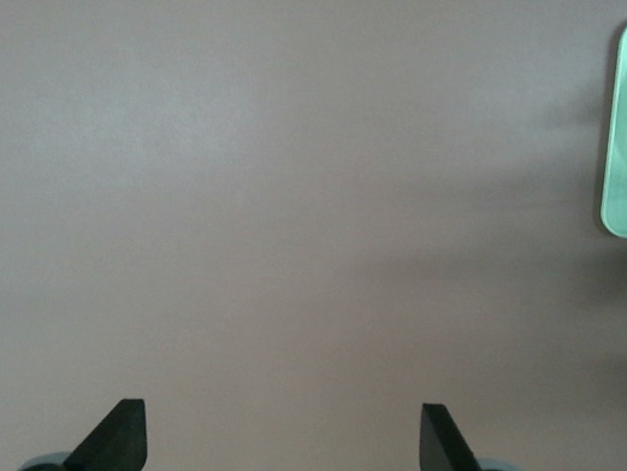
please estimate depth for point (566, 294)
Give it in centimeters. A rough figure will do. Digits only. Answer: 62
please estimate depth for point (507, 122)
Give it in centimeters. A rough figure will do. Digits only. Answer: 58
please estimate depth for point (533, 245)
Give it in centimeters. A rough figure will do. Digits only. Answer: 61
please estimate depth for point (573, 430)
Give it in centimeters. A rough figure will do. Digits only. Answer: 65
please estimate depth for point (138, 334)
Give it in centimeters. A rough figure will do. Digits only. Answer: 63
